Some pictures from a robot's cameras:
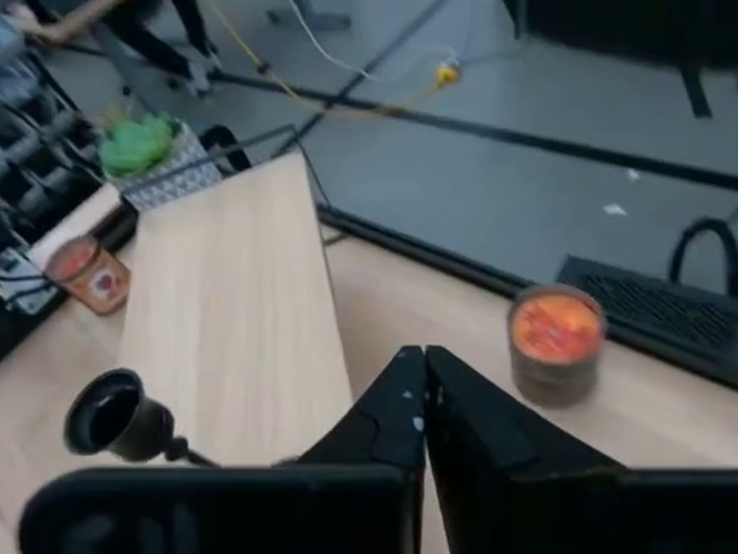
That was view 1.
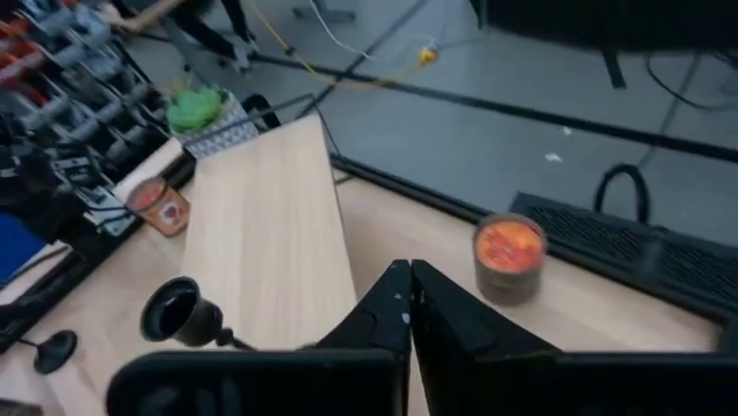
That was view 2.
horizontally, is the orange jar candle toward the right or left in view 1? Right.
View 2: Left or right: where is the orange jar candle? Right.
